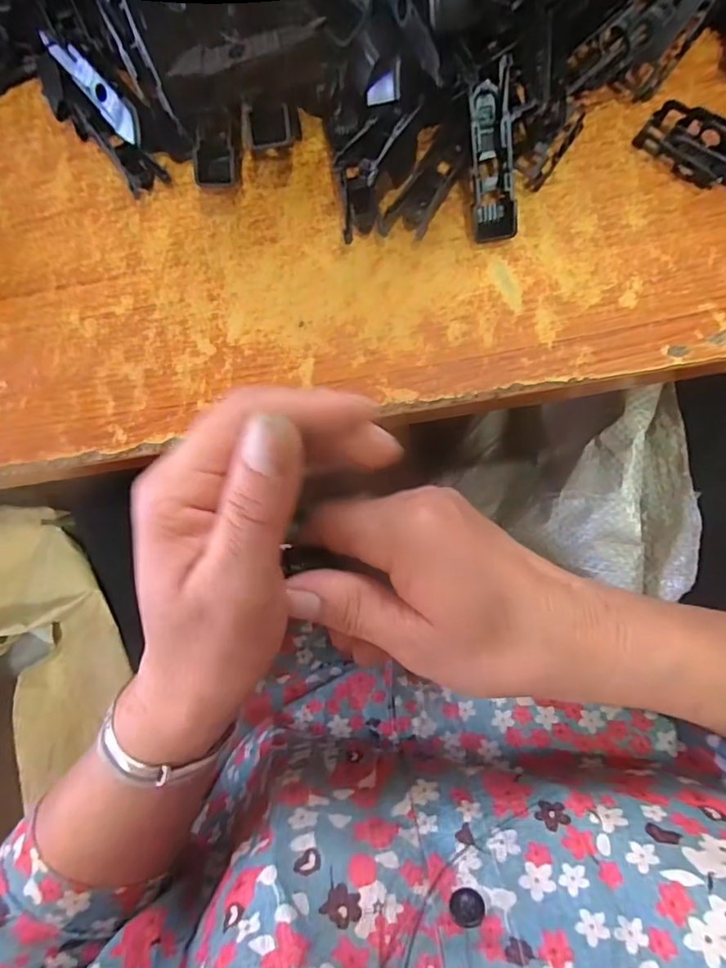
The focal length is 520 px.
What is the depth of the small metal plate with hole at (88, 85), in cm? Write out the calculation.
Edge pixels: (42, 32), (137, 146)
Real span ≈ 7.1 cm
Span in pixels = sqrt((137 - 42)^2 + (146 - 32)^2) = 148 px
Depth = focal length * real span / span in pixels = 520 * 7.1 / 148 = 24.9 cm
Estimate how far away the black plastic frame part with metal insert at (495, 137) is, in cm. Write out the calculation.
Edge pixels: (498, 60), (504, 240)
Real span ≈ 7.9 cm
Span in pixels = sqrt((504 - 498)^2 + (240 - 60)^2) = 180 px
Depth = focal length * real span / span in pixels = 520 * 7.9 / 180 = 22.8 cm
